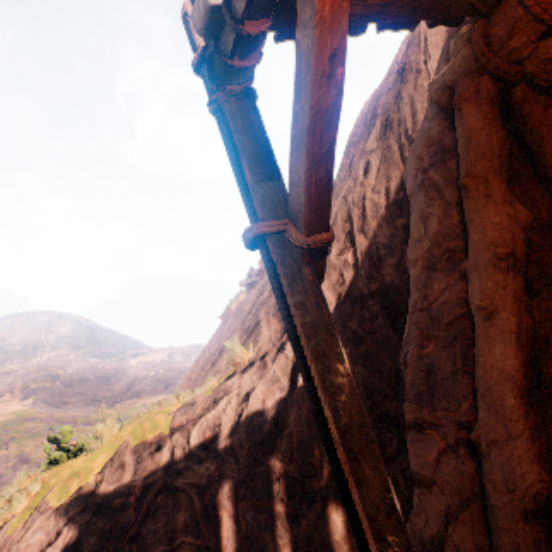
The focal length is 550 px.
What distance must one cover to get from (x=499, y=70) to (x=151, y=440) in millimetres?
4781

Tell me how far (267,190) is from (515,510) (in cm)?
237

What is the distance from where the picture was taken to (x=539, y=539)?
3188 mm

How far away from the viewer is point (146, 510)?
5175 millimetres

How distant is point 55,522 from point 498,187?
16.3 ft

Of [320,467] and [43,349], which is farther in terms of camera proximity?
[43,349]

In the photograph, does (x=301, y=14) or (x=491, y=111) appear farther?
(x=491, y=111)

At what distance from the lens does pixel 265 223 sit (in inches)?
127

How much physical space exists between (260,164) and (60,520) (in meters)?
4.10

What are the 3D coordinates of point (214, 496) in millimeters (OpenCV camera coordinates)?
(-549, 1967, 5135)

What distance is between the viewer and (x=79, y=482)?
5782 millimetres

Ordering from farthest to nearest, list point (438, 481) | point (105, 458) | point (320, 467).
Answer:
point (105, 458)
point (320, 467)
point (438, 481)

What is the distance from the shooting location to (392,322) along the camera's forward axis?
19.4ft

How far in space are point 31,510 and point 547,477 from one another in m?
4.98

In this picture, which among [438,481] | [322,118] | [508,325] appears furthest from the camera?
[438,481]

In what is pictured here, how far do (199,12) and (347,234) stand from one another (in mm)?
4484

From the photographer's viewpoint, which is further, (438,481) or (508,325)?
(438,481)

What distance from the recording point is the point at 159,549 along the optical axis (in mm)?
4829

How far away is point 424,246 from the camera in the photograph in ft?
15.3

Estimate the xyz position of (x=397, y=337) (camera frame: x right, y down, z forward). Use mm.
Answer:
(1276, 622, 5768)

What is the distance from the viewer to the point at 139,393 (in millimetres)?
60536

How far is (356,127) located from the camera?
1185 centimetres

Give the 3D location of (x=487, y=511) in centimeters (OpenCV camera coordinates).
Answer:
(131, 144, 348)
